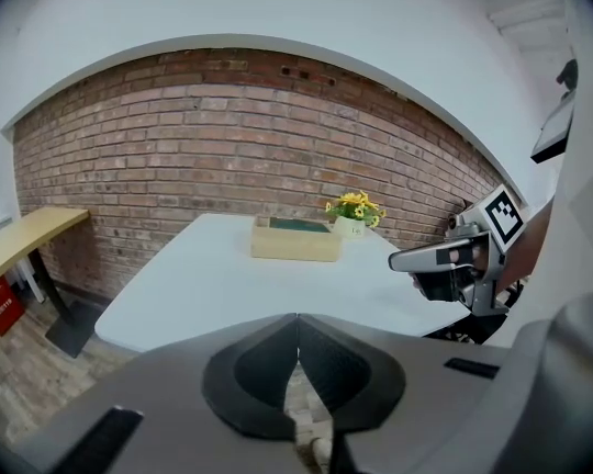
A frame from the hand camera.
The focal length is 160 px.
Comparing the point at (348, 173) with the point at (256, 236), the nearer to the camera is the point at (256, 236).
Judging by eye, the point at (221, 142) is 57.8 cm from the camera.
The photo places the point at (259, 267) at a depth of 38.2 cm.
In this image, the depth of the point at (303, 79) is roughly 52.3 cm.
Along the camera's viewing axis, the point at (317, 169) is 68.5 cm out.
